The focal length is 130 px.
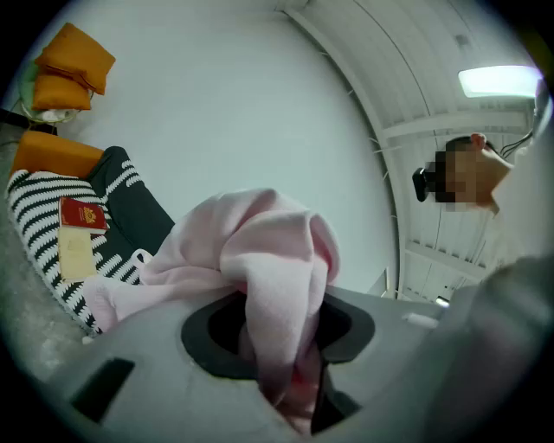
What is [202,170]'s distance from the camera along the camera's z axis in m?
0.76

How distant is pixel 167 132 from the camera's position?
23.99 inches

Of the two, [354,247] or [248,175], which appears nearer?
[248,175]

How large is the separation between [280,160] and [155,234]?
39.55 inches

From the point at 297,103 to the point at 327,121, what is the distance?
1.092 feet

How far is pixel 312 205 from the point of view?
110.7 cm

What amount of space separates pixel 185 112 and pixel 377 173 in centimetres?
204.6

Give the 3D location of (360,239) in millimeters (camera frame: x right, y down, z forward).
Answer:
(1029, 248, 1458)

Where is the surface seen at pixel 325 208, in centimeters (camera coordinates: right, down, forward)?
(44.7, -10.4, 116.7)

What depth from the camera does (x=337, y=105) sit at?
101.0 centimetres

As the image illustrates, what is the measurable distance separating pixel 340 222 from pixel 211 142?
4.345ft

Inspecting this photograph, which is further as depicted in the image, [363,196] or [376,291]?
[376,291]

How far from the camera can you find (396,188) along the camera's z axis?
1337 millimetres

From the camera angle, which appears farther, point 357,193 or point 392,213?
point 392,213

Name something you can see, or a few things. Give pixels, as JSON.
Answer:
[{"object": "cloth", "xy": [278, 252]}]

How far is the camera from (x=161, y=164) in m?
0.65

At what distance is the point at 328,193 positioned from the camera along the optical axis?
3.760 ft

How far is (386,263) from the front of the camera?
1969 mm
